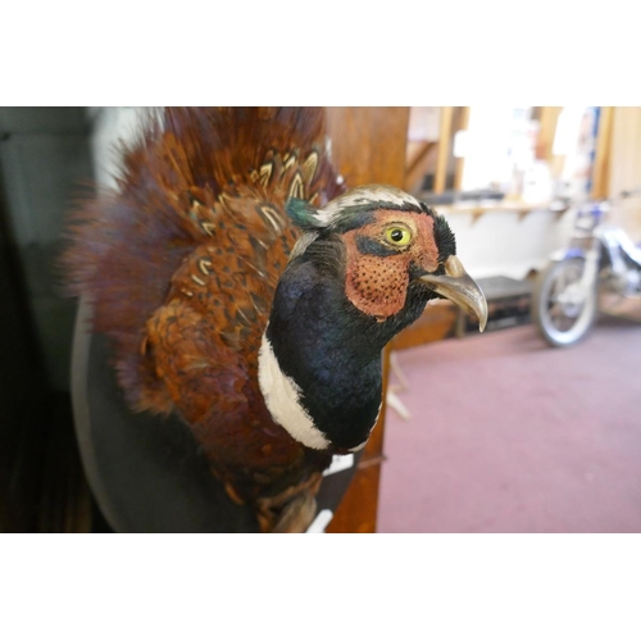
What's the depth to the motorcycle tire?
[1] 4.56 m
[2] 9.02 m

1

